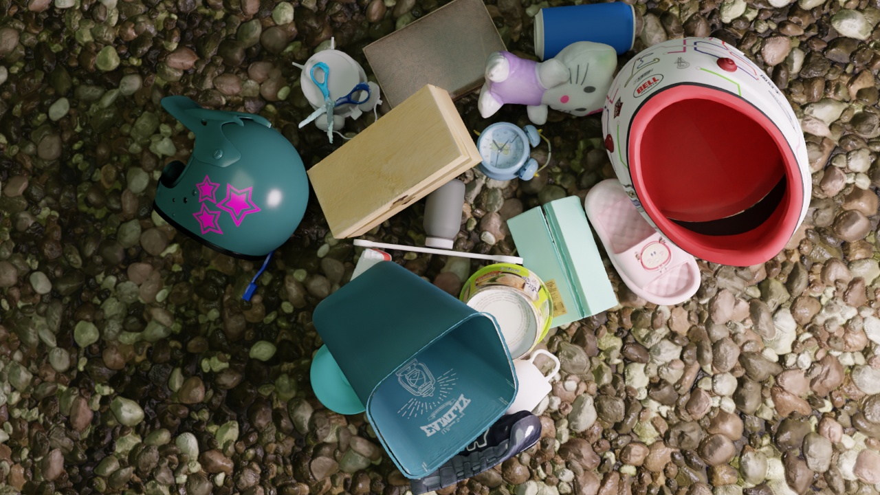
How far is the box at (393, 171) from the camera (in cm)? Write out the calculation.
Edges: (319, 205), (461, 118)
Actual size across the view ~ 25.2 cm
Size in the image = sqrt((461 - 319)**2 + (205 - 118)**2) = 167 px
Focal length ~ 630 px
Depth = focal length * actual size / size in the image = 630 * 25.2 / 167 = 95.1 cm
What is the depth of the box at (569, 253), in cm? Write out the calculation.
Edges: (542, 205), (585, 317)
Actual size across the view ~ 18.9 cm
Size in the image = sqrt((585 - 542)**2 + (317 - 205)**2) = 120 px
Depth = focal length * actual size / size in the image = 630 * 18.9 / 120 = 99.2 cm
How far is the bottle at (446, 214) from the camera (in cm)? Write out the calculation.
Edges: (452, 179), (443, 249)
Actual size across the view ~ 11.1 cm
Size in the image = sqrt((452 - 443)**2 + (249 - 179)**2) = 71 px
Depth = focal length * actual size / size in the image = 630 * 11.1 / 71 = 98.5 cm
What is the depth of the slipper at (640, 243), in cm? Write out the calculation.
Edges: (586, 194), (689, 298)
Actual size across the view ~ 22.4 cm
Size in the image = sqrt((689 - 586)**2 + (298 - 194)**2) = 146 px
Depth = focal length * actual size / size in the image = 630 * 22.4 / 146 = 96.7 cm
